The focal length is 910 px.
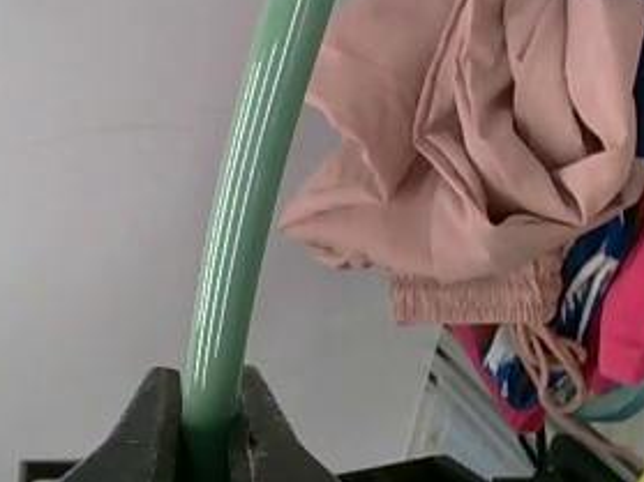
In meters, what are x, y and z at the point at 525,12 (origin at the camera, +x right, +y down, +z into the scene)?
(0.110, -0.125, 0.509)

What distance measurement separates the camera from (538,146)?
1.665ft

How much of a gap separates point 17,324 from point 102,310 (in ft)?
0.246

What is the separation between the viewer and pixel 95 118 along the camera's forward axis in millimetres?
728

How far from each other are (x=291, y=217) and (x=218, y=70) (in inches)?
6.45

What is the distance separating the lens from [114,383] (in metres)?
0.816

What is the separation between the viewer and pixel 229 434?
0.354 feet

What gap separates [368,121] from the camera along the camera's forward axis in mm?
540

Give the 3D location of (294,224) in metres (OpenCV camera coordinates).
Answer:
(-0.021, -0.012, 0.661)

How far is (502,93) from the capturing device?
1.691 ft

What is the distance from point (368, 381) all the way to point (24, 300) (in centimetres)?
34.4

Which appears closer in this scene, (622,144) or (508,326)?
(622,144)

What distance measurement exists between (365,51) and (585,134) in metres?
0.137

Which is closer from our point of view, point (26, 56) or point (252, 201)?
point (252, 201)

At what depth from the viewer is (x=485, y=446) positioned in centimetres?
82.3

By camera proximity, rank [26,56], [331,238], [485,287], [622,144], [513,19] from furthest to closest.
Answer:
[26,56] > [331,238] > [485,287] > [513,19] > [622,144]

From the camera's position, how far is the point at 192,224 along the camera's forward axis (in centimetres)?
78.5

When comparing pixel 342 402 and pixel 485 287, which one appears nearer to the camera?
pixel 485 287

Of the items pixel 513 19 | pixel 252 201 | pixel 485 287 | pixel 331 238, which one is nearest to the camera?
pixel 252 201

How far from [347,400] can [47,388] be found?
0.959 feet

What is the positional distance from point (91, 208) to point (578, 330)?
40.7 cm

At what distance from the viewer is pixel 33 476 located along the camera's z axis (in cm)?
60.8

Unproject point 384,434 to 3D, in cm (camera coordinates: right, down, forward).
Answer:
(6.2, 19.8, 93.0)
